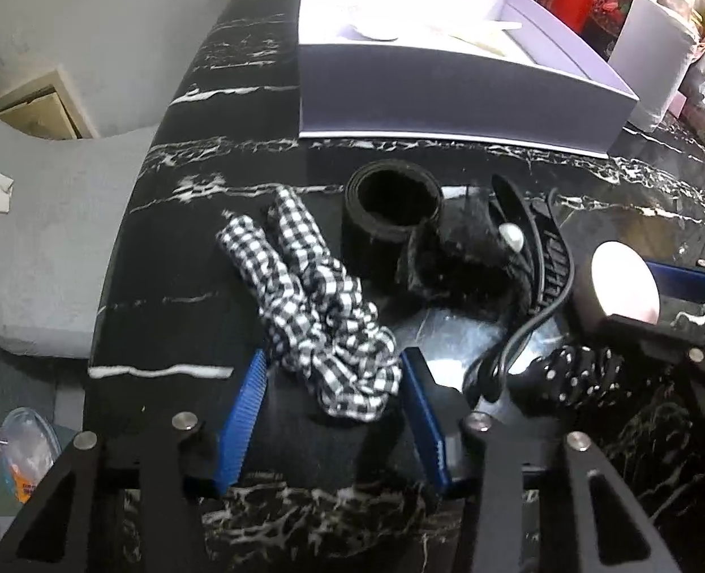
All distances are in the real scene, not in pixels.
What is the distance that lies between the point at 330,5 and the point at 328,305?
0.328 m

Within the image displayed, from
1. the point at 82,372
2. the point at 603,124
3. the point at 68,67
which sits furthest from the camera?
the point at 82,372

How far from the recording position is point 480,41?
240mm

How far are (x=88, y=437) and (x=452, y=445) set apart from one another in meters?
0.088

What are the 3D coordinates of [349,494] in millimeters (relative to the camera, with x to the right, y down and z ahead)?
(0, 74, 109)

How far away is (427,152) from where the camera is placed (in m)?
0.181

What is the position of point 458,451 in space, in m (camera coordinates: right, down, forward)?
(0.025, 0.039, 0.072)

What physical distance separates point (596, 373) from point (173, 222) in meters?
0.198

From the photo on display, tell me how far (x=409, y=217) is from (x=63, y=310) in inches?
21.06

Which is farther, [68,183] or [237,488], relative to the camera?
[68,183]

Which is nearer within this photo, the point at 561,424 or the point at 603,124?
the point at 561,424

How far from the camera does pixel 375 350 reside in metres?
0.104

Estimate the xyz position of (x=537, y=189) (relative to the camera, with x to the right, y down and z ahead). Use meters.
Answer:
(0.108, -0.054, 0.176)

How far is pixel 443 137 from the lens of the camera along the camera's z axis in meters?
0.185

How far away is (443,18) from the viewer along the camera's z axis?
0.271 m

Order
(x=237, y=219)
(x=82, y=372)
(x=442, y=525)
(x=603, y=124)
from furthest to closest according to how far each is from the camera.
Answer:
(x=82, y=372) → (x=603, y=124) → (x=237, y=219) → (x=442, y=525)

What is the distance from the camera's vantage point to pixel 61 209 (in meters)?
0.464

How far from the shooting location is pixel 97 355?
0.122 m

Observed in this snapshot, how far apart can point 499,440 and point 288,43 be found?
299mm

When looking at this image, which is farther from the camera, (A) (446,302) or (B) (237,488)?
(A) (446,302)

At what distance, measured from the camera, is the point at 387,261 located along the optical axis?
0.135 meters

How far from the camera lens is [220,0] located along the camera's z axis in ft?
1.328

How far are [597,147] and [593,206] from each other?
0.058 metres
